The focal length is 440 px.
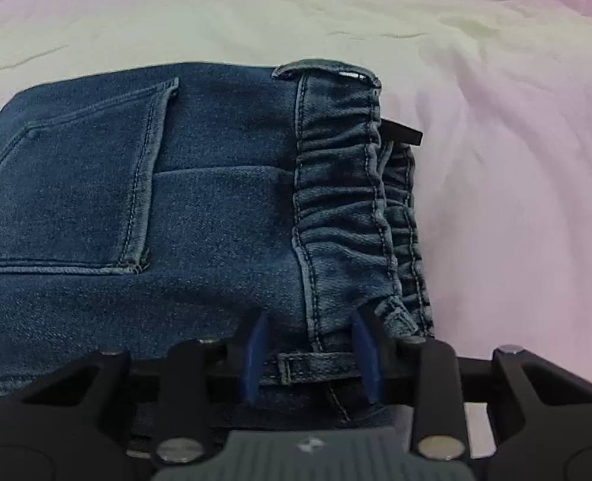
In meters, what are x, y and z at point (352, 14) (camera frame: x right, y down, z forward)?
(0.058, -0.233, 0.412)

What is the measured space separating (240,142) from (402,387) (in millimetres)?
148

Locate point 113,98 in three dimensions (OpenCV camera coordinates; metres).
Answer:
(-0.111, -0.084, 0.241)

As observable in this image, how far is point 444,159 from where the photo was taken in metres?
0.260

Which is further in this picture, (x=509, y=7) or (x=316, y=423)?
(x=509, y=7)

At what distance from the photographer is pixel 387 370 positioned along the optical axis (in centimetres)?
9.4

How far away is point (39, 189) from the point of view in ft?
0.681

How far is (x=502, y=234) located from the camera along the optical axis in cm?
21.7

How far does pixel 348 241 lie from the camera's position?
16.9 centimetres

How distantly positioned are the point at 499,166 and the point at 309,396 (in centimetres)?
19.2

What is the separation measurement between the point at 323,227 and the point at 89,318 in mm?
100

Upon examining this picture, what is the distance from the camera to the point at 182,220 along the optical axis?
184 millimetres

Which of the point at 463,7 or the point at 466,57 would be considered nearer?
the point at 466,57

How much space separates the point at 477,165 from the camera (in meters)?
0.253

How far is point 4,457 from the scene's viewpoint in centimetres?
5.0

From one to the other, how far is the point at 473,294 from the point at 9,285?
21.6 cm

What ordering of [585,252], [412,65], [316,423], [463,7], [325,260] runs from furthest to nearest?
[463,7] > [412,65] > [585,252] > [325,260] > [316,423]

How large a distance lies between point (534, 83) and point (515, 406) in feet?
1.072

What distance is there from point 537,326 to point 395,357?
0.122 metres

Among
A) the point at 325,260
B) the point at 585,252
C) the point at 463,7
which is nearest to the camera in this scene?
the point at 325,260

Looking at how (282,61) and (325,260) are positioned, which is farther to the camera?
(282,61)

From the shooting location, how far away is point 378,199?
0.584ft

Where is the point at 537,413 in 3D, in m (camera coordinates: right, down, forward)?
(0.040, 0.030, 0.063)
